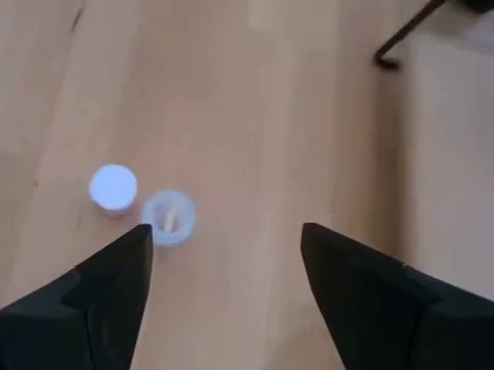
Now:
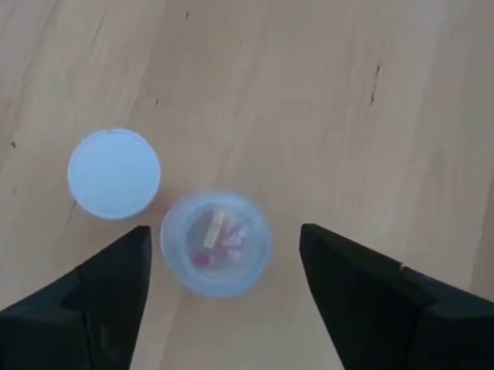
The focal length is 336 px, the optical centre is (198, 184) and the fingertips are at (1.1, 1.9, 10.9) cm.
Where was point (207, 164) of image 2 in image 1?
[164, 183]
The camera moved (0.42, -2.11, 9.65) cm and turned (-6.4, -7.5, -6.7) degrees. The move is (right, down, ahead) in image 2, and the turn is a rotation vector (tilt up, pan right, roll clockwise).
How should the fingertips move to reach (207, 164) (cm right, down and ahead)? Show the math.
In image 1: (164, 183)
Lens distortion: small
Corrected for the turn = (164, 183) rotated by (6.4, 7.5, 6.7) degrees = (211, 144)
Shift in y = 144 - 164 = -20 px
Pixels from centre = 144 - 184 = -40 px
Depth = (focal length * move down - pixels from centre * move ahead) / shift = (336 * (-2.11) - (-40) * 9.65) / (-20) = (-708.96 - (-386)) / (-20) = -322.96 / (-20) = 16.1 cm
Right of the camera = (x - centre x) * depth / focal length = (207 - 198) * 16.1 / 336 = 0.4 cm
Down from the camera = (y - centre y) * depth / focal length = (164 - 184) * 16.1 / 336 = -1.0 cm
From the fingertips = (right, down, depth) - fingertips = (0.4, -1.0, 16.1) - (1.1, 1.9, 10.9) = (-0.7, -2.9, 5.2) cm
Between the fingers? no
